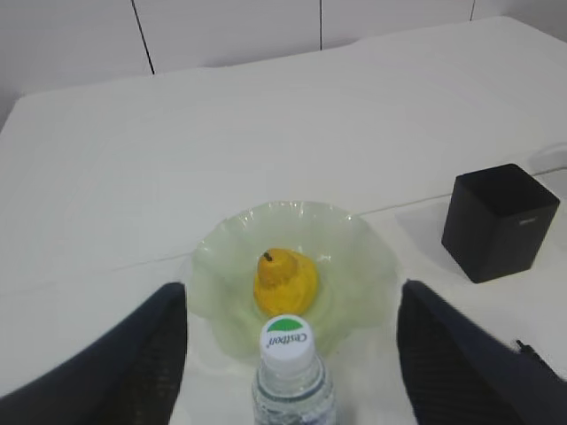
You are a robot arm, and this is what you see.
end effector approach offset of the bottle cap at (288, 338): 10.5 centimetres
